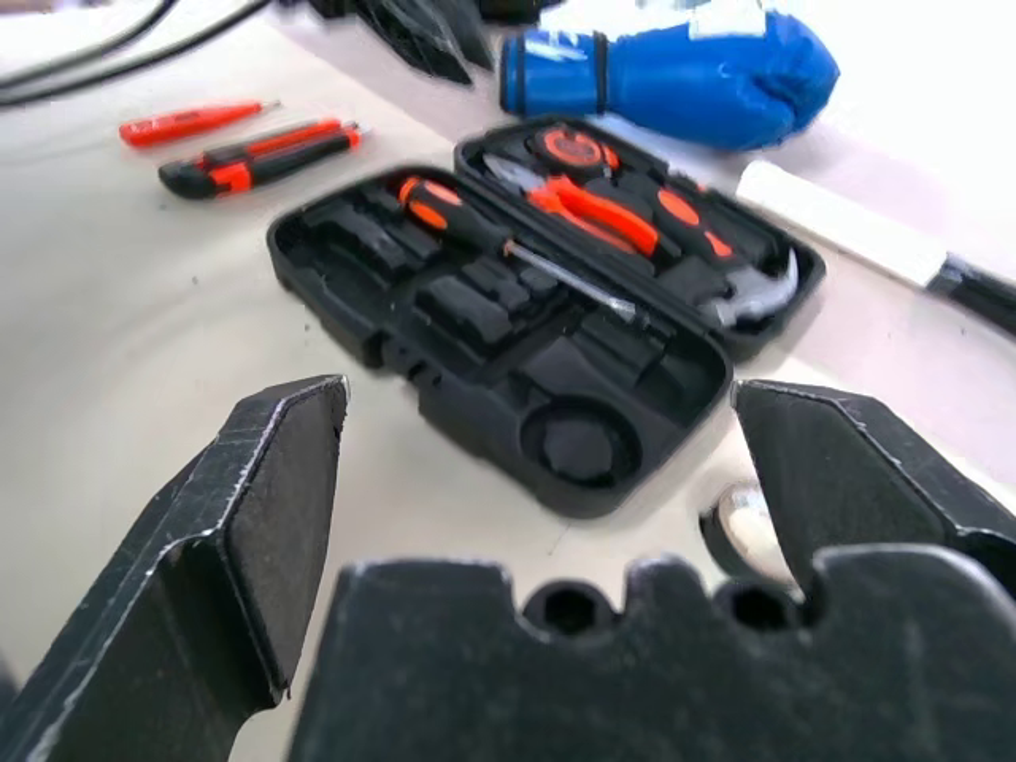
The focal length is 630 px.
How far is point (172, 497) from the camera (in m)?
0.06
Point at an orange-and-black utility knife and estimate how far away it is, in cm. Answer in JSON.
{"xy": [238, 167], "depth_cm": 39.1}
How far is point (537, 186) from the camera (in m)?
0.42
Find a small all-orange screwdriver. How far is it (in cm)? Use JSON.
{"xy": [153, 130], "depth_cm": 40.3}
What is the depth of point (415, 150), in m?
0.46
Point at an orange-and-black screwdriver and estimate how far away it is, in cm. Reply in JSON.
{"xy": [435, 205], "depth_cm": 37.7}
